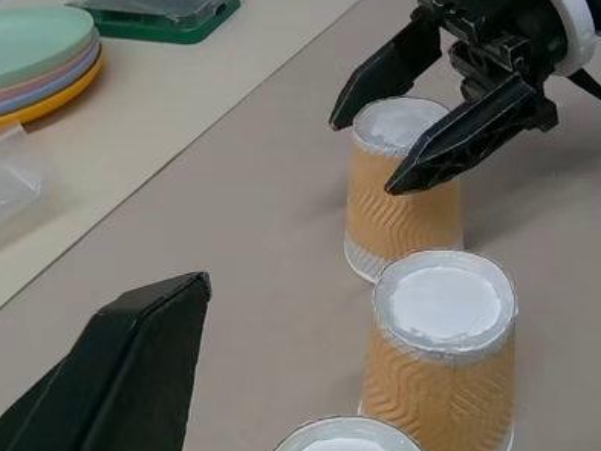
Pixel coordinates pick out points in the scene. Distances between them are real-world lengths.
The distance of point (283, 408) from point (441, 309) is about 10.4 cm.
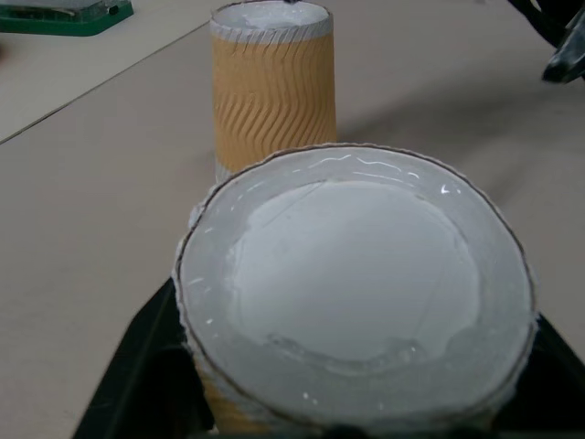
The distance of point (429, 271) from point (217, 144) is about 12.2 cm.
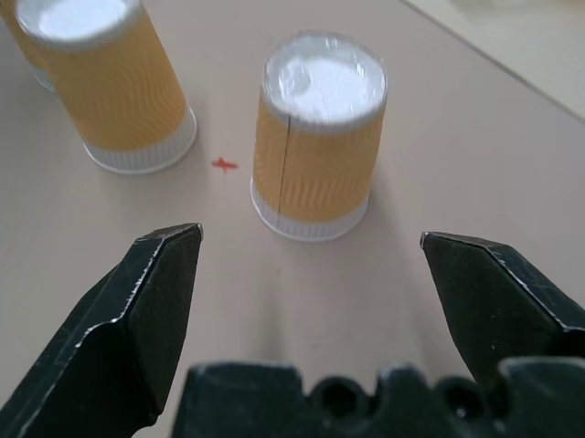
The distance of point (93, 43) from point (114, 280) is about 14.3 cm.
